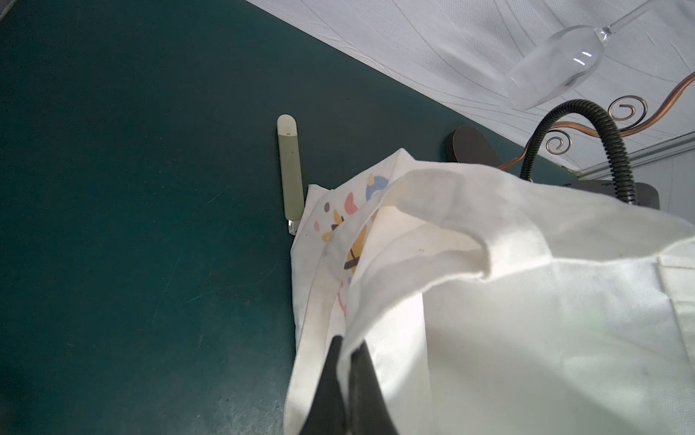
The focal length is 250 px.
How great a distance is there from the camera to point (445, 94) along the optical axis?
20.61 inches

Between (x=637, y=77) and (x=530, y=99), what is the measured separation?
0.314 meters

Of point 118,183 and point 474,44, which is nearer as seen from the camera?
point 118,183

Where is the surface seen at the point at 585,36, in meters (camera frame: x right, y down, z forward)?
(0.273, -0.194, 0.281)

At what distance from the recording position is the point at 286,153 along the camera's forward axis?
0.357 metres

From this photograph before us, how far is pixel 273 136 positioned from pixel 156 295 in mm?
229

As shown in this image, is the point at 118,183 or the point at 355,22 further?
the point at 355,22

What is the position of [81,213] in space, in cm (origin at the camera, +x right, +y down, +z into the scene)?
(-27.3, -0.4, 25.7)

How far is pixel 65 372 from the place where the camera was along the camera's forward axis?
229 mm

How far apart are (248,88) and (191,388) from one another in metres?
0.355

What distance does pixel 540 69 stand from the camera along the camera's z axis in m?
0.317

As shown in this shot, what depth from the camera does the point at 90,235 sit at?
0.840 ft

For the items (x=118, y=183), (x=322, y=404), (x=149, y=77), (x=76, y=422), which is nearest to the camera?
(x=322, y=404)

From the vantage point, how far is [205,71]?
1.120 ft

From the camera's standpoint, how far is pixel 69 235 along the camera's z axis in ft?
0.820

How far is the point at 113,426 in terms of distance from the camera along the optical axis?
23.4 cm

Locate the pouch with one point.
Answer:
(536,304)

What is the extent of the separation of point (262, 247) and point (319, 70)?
0.294 meters
